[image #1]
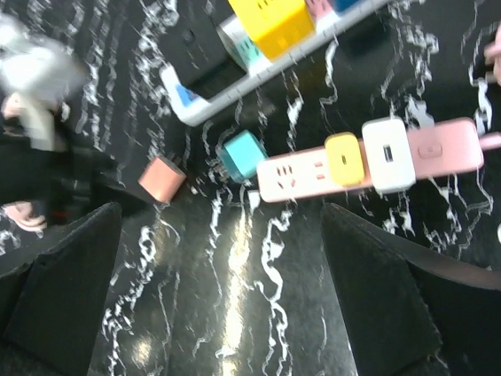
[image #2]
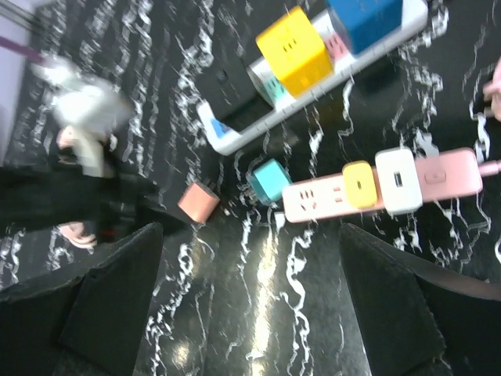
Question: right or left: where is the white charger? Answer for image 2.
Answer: right

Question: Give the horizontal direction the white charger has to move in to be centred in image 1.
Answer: left

